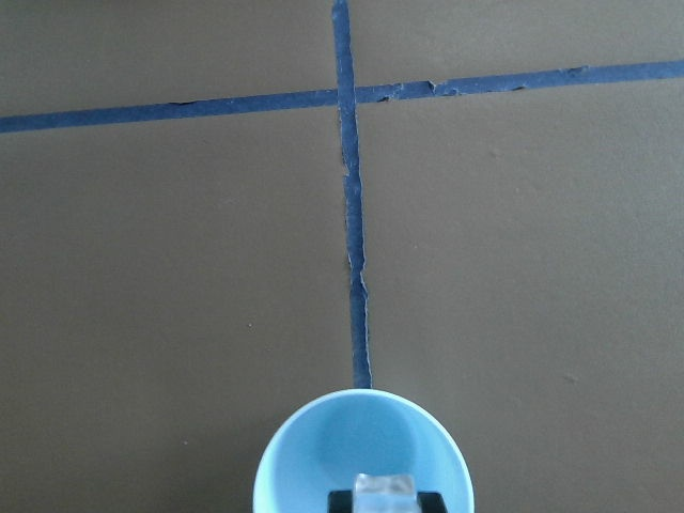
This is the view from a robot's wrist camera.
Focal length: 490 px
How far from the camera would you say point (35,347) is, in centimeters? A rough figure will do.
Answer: I'd say 27 centimeters.
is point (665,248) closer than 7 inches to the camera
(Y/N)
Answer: N.
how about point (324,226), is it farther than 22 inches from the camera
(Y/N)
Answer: N.
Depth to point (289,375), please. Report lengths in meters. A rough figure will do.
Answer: Roughly 0.26 meters from the viewpoint.
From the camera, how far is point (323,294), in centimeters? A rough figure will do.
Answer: 27 centimeters or so.
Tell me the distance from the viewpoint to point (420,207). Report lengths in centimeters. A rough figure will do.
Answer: 27 centimeters or so.
